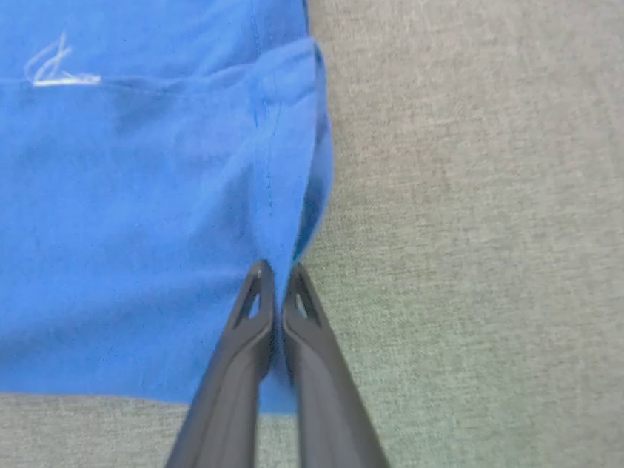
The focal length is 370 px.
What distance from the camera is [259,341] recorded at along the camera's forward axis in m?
0.07

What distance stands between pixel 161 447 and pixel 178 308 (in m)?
0.04

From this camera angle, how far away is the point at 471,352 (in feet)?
0.39

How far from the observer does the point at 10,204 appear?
112mm

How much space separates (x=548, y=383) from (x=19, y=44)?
0.22 m

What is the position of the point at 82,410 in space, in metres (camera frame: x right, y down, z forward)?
(-0.073, 0.056, 0.110)

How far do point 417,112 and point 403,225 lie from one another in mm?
41

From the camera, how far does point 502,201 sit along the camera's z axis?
0.12m

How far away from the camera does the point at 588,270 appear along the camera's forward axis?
0.12 m

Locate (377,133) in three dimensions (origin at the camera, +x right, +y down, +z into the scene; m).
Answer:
(0.022, -0.034, 0.126)

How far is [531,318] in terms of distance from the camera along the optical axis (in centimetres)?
12.1

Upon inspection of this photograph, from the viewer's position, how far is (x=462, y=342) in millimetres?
118

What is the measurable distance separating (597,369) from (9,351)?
0.607ft

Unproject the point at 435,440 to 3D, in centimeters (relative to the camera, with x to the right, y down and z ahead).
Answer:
(3.7, 6.2, 11.5)

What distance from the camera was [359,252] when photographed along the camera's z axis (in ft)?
0.39

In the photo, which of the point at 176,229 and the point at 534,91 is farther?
the point at 534,91

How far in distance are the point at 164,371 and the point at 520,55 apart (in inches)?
6.40

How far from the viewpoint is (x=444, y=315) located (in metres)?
0.12

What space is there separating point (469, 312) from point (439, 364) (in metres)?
0.02
